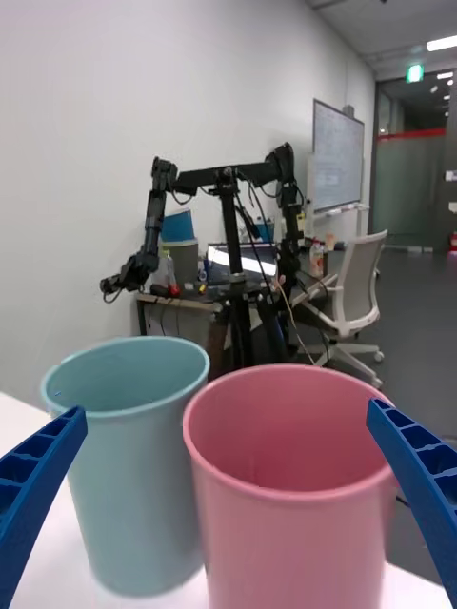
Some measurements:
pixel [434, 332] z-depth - 302.2cm.
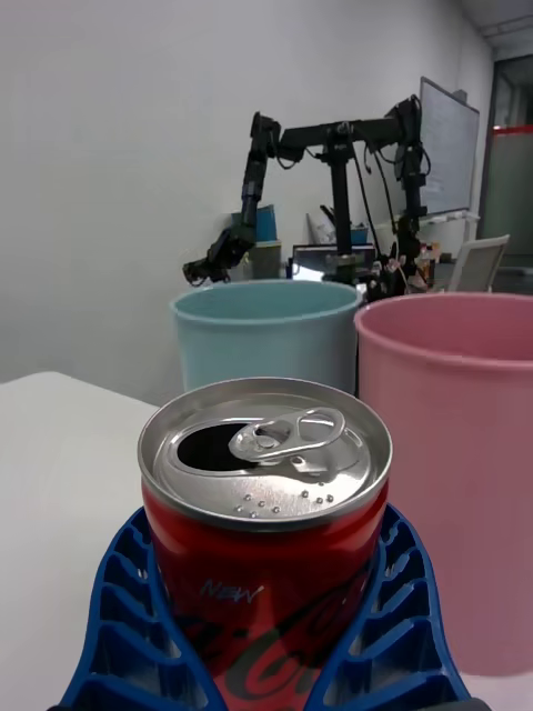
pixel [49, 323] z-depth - 140.3cm.
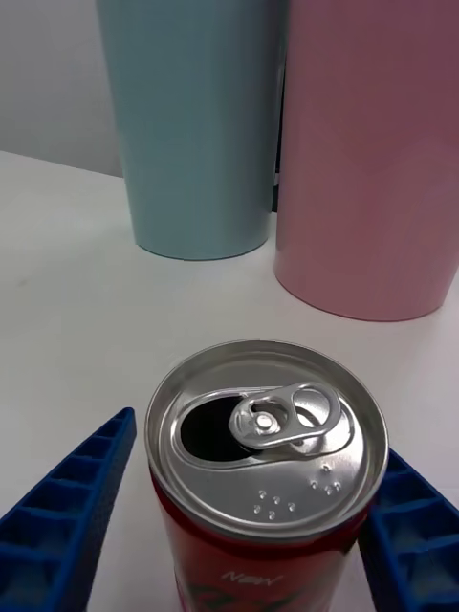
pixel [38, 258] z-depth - 36.6cm.
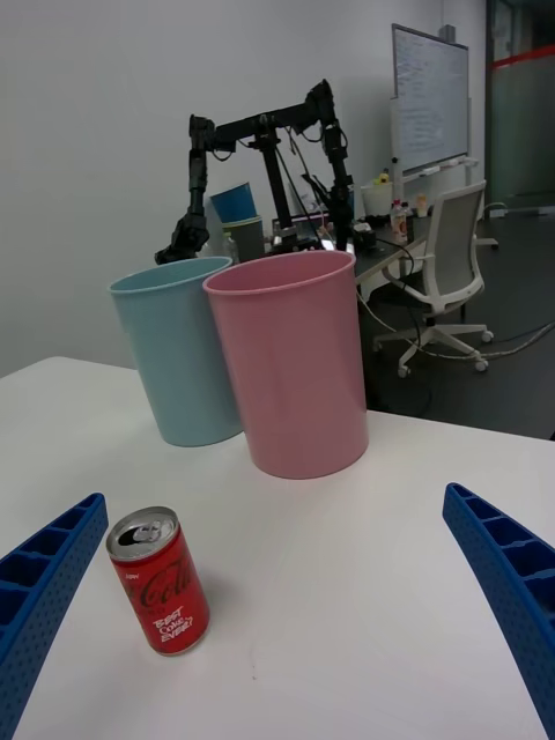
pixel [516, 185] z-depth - 605.6cm.
